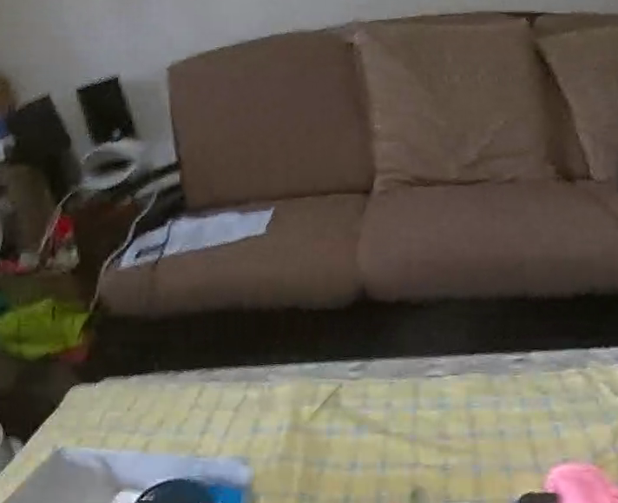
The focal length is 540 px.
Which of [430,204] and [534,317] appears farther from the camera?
[430,204]

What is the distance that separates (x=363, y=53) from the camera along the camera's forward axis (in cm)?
148.8

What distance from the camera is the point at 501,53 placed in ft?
4.683

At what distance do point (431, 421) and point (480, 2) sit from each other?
5.203ft

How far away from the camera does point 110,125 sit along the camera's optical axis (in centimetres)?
175.8

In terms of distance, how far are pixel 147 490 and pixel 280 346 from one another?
0.751 metres

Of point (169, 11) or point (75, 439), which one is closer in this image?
point (75, 439)

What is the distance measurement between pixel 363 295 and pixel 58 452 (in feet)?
2.514

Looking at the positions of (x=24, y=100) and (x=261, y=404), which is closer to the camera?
(x=261, y=404)

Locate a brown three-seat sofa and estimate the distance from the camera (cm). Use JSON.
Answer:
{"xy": [448, 182], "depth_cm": 142.8}

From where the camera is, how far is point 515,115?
1.410 m

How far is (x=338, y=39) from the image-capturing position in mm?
1569

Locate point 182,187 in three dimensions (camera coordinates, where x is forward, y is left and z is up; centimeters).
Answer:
(171.5, 40.2, 21.6)

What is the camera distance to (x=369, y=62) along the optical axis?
58.33 inches

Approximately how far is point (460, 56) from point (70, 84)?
1341mm

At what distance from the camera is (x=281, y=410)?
21.95 inches

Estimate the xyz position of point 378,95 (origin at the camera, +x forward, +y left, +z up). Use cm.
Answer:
(148.4, -21.1, 44.5)

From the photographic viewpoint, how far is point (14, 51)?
1756 mm
